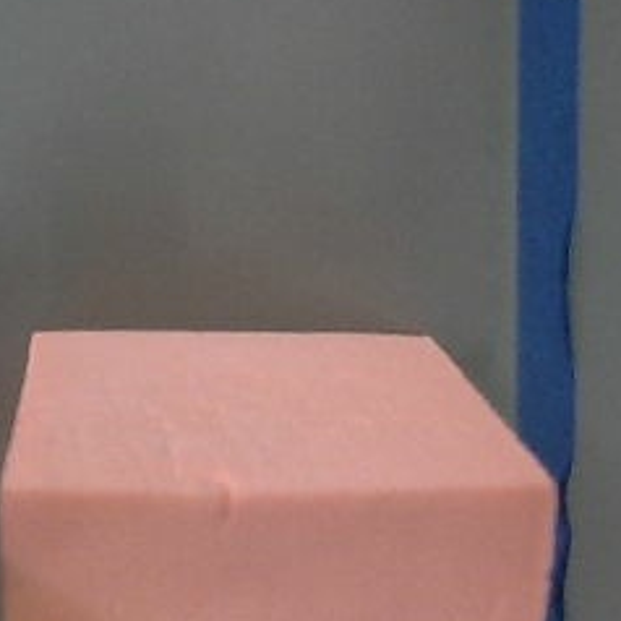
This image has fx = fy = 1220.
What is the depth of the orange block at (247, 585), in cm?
13.3
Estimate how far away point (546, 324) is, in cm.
19.6
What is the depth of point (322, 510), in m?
0.132
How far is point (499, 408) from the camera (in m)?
0.197
